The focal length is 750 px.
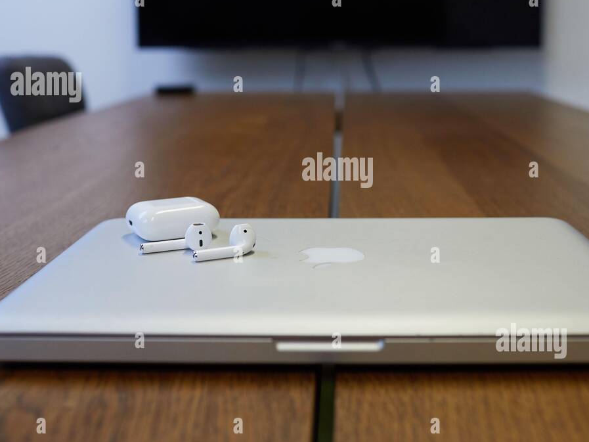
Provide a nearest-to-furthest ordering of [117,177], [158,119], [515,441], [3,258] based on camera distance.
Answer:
[515,441], [3,258], [117,177], [158,119]

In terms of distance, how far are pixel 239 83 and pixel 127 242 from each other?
3.03 m

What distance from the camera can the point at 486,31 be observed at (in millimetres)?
3156

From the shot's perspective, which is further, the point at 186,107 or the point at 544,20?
the point at 544,20

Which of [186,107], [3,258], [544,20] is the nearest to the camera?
[3,258]

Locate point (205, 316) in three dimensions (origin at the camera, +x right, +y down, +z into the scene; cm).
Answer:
(-4, 4, 35)

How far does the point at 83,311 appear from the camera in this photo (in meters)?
0.36

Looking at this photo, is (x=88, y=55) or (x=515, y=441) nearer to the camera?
(x=515, y=441)

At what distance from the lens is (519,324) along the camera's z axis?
0.34 metres

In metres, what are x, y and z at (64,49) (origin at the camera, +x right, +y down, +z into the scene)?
(-1.04, -0.78, 3.45)

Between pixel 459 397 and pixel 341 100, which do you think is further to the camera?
pixel 341 100

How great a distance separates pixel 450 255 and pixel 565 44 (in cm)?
320

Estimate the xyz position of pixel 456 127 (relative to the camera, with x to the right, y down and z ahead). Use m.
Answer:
(0.30, -0.18, 1.39)

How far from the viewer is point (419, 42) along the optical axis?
126 inches

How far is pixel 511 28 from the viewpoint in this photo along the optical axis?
10.3 ft

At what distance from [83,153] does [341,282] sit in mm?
811

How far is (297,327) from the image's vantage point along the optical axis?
0.34 meters

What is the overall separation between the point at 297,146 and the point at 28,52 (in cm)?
271

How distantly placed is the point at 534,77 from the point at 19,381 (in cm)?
335

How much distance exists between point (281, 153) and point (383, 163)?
6.8 inches

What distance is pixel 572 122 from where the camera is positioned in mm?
1437

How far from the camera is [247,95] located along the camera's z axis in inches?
92.3

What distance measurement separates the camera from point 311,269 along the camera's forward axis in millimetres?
404
